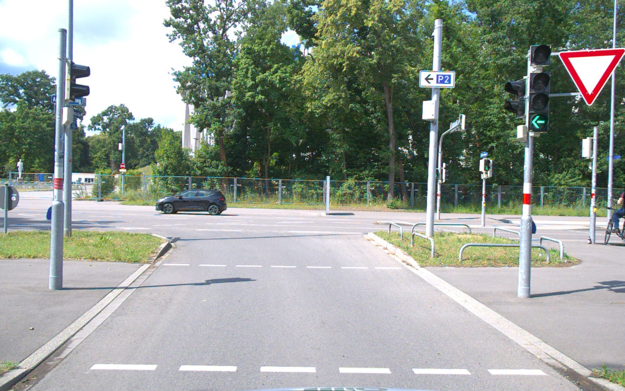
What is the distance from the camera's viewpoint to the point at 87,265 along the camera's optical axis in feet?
31.4

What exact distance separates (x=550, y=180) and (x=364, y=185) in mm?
15485

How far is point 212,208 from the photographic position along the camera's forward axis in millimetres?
30270

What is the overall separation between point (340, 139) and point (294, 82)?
583 centimetres

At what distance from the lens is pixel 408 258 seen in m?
11.3

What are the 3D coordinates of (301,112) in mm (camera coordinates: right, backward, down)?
(-1400, -46914, -6783)

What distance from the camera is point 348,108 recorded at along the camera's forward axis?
122 ft

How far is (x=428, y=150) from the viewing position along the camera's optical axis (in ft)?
142

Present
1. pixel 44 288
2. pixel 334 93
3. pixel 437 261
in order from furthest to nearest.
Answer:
pixel 334 93 → pixel 437 261 → pixel 44 288

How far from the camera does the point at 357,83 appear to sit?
42306 mm

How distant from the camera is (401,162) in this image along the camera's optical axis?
4366 cm

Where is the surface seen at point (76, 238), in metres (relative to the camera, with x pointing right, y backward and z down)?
(-5.70, -12.45, 1.05)

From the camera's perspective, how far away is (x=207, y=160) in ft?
144

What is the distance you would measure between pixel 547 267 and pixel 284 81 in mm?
33782

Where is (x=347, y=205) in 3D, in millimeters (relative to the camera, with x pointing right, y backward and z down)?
(2333, -40914, 974)

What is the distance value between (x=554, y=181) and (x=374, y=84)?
668 inches

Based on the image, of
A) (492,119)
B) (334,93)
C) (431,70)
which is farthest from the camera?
(492,119)

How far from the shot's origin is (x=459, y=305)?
7.18 meters

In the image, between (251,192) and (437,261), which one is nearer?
(437,261)

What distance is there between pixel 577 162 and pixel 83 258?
43015 millimetres

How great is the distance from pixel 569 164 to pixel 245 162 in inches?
1090

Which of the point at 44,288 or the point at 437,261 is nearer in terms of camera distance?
the point at 44,288

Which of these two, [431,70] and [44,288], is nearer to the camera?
[44,288]
